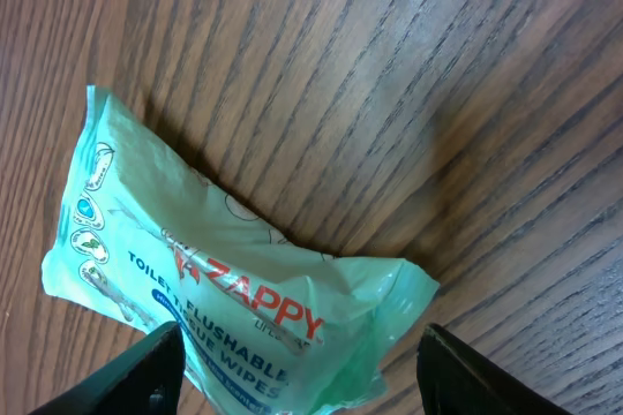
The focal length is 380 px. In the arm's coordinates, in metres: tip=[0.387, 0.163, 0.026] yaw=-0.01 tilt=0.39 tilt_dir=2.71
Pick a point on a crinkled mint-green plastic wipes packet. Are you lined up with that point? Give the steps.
Crinkled mint-green plastic wipes packet: pixel (232, 287)
Where the gripper would land: (299, 341)
Gap right in the picture ≈ -0.018 m
Gap up in the picture ≈ 0.013 m
Picture right, in the arm's axes = (cos(yaw), sin(yaw)) = (cos(-0.01), sin(-0.01)) = (1.000, -0.010)
Picture up, in the arm's axes = (-sin(yaw), cos(yaw)) = (0.010, 1.000)
Move = gap right × picture right + gap up × picture up = -0.018 × (1.000, -0.010) + 0.013 × (0.010, 1.000) = (-0.018, 0.013) m
New position = tip + move = (0.387, 0.163) + (-0.018, 0.013) = (0.369, 0.176) m
Length of the move = √((-0.018)² + 0.013²) = 0.022 m
Lined up (within 0.02 m)? 0.022 ≥ 0.02, so no
